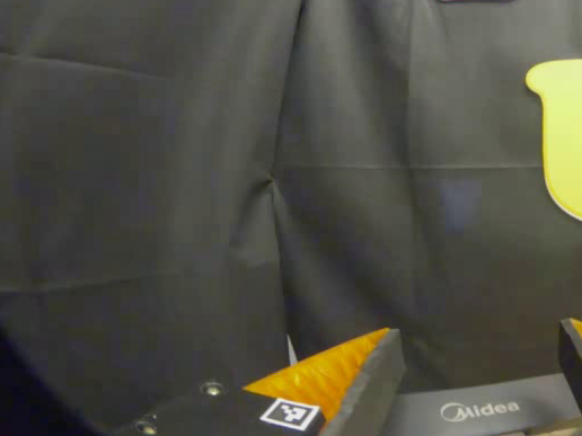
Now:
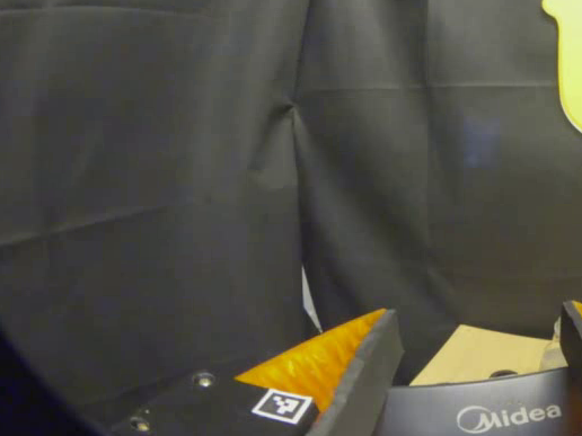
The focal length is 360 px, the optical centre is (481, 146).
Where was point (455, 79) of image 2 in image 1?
[437, 157]
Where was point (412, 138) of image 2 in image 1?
[395, 217]
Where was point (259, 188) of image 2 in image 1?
[242, 263]
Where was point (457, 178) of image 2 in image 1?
[442, 258]
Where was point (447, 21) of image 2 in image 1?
[428, 96]
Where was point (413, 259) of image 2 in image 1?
[400, 334]
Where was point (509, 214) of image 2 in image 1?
[496, 292]
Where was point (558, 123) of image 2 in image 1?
[544, 204]
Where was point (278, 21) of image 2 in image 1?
[255, 89]
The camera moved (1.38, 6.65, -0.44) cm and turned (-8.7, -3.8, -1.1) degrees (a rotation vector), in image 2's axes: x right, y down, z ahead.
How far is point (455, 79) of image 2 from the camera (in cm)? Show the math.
Same point in image 1: (437, 157)
Lens distortion: too large to triangulate
Depth ≈ 67.1 cm
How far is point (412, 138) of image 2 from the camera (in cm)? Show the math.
Same point in image 1: (395, 217)
Lens distortion: too large to triangulate
Depth ≈ 68.8 cm
